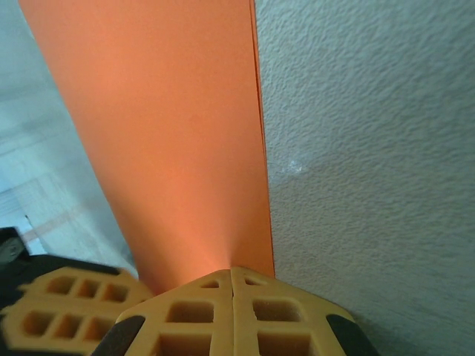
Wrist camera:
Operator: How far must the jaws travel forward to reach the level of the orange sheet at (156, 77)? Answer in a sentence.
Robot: Counting only the direction the gripper points, the orange sheet at (156, 77) is ahead of the jaw tips by 0.6 cm.
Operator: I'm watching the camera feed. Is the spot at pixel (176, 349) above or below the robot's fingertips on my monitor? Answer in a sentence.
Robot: The spot at pixel (176, 349) appears below the robot's fingertips in the photo.
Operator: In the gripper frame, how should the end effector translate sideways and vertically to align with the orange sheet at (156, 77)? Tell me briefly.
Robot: It's 2.0 cm left and 6.2 cm up.
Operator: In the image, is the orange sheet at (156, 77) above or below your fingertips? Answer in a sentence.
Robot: The orange sheet at (156, 77) appears above the fingertips in the image.
